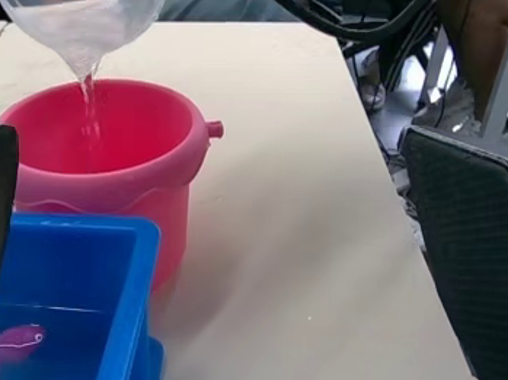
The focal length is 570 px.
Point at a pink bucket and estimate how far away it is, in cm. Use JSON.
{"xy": [141, 181], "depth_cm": 26.0}
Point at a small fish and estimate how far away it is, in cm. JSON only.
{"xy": [12, 347], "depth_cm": 27.5}
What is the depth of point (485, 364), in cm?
7.5
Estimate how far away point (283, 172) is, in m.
0.41
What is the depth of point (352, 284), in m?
0.32
